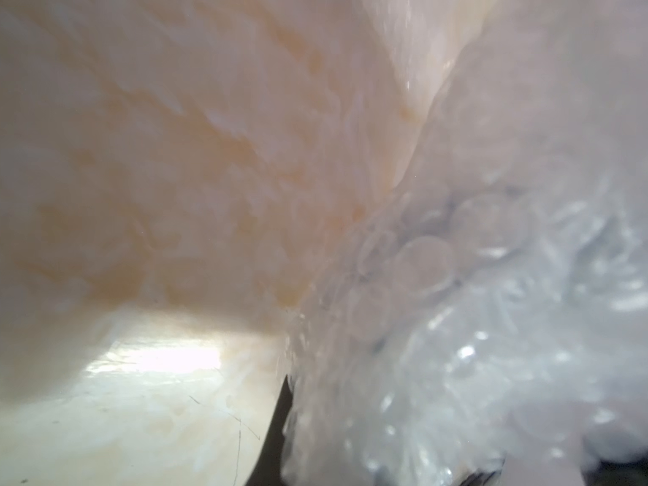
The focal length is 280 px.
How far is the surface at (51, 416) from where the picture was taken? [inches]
~3.6 inches.
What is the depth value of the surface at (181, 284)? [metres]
~0.111 metres.
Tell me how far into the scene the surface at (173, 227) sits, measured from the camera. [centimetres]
~10.4 centimetres.
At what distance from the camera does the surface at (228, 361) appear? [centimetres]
~13.3 centimetres.
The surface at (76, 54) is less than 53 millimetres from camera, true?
No.
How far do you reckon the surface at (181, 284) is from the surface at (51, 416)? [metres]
~0.054 metres.
